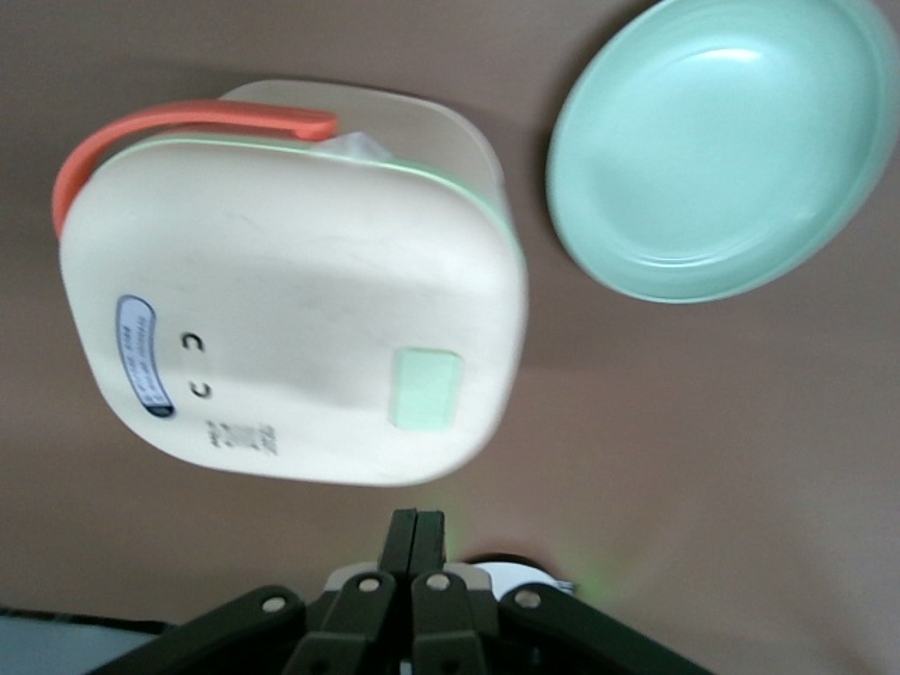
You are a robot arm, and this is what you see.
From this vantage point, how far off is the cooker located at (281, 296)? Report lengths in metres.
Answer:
0.201 m
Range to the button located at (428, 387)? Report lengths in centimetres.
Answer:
22.7 cm
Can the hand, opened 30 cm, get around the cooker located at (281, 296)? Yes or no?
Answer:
Yes
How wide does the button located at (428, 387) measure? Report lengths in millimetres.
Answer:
28 mm
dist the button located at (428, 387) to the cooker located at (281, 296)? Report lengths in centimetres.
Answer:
6.9 cm
